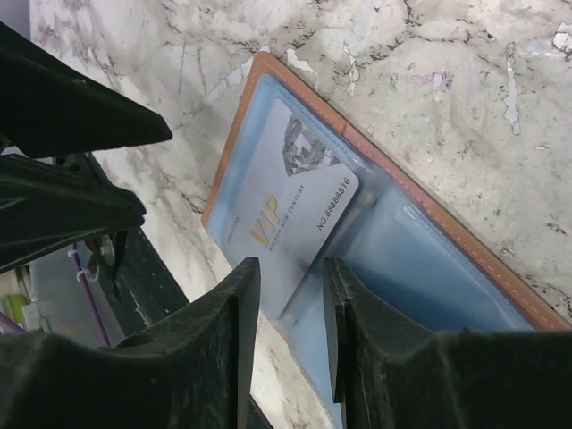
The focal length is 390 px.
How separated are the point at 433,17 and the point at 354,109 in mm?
39

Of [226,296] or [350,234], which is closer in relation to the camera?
[226,296]

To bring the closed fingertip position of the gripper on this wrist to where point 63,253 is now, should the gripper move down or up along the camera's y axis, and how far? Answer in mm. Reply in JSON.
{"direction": "down", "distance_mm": 34}

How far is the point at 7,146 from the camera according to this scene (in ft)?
0.630

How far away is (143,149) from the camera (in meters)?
0.291

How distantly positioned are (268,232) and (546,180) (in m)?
0.109

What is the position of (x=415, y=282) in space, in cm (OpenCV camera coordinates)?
(4.2, 2.2, 12.3)

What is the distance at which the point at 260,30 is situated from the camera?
0.174m

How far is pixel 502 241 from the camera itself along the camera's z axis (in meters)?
0.107

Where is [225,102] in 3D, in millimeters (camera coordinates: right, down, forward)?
(-31, -58, 202)

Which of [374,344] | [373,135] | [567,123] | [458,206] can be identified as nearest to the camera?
[374,344]

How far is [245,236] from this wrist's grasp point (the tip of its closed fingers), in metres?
0.046

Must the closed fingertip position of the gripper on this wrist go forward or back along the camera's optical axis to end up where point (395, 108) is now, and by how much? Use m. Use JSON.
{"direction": "back", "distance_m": 0.022}

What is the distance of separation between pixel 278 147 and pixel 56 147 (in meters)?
0.104

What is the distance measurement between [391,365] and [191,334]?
0.152 ft

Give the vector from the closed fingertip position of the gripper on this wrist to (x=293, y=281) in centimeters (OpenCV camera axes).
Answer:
(0.1, 0.9, 1.6)

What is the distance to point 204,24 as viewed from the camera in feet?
0.680

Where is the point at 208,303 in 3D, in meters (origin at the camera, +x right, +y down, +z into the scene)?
(-0.019, 0.022, 0.097)

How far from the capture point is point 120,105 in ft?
0.537

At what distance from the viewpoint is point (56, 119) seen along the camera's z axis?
170mm

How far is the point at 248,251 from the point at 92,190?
0.248ft

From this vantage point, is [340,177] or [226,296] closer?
[226,296]

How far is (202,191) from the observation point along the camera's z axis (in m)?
0.234

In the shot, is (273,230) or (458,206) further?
(273,230)

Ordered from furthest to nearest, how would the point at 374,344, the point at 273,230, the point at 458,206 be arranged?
the point at 273,230 > the point at 458,206 > the point at 374,344

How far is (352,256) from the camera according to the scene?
14.2cm

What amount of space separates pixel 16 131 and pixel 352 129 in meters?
0.147
